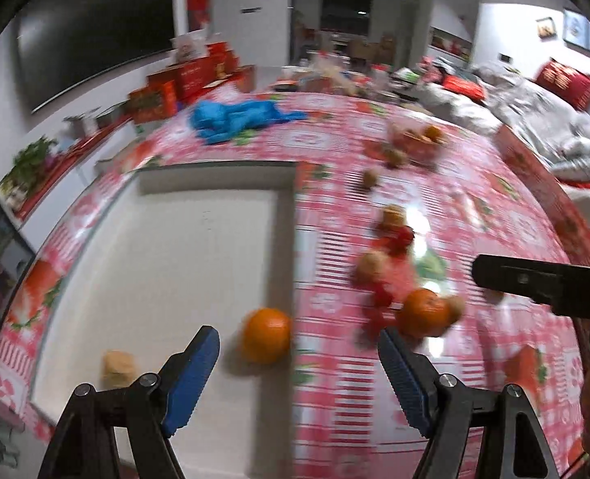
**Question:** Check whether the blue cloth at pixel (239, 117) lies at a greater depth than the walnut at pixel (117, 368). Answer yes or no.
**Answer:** Yes.

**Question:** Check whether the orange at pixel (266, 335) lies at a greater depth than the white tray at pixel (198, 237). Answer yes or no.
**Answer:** No.

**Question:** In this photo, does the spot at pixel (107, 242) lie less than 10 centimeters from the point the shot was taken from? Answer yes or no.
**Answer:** No.

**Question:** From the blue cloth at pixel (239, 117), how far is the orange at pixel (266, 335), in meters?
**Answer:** 0.384

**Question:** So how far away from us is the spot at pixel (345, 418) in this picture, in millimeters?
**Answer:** 132

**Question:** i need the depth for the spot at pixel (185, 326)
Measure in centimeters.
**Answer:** 17.0

